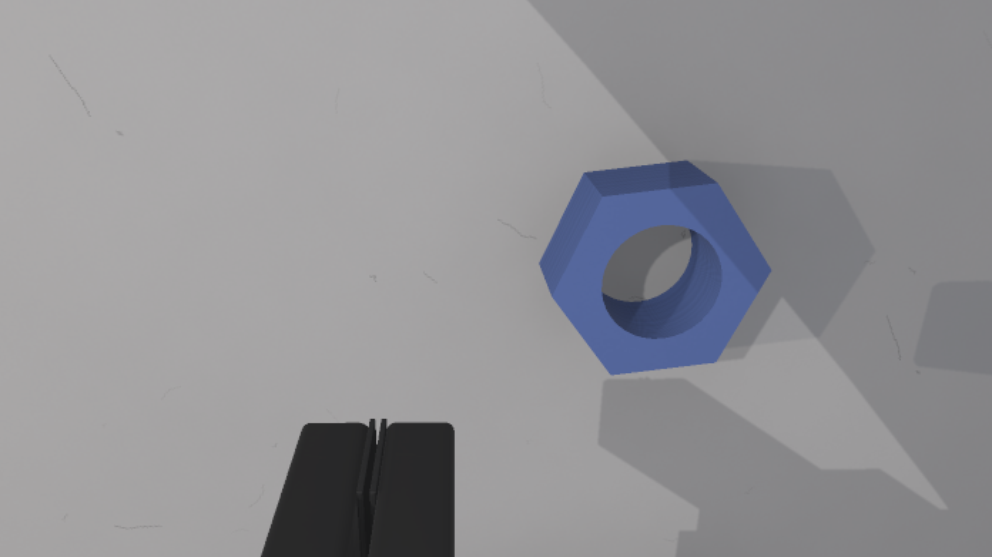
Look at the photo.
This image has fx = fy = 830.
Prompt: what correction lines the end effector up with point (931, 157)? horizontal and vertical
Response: The move is 11.3 cm to the right and 2.2 cm up.

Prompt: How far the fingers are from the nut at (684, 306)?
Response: I estimate 9.3 cm.

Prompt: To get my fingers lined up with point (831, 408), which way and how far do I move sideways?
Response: Something like 10.1 cm to the right.

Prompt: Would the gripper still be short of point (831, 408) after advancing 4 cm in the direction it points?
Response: yep

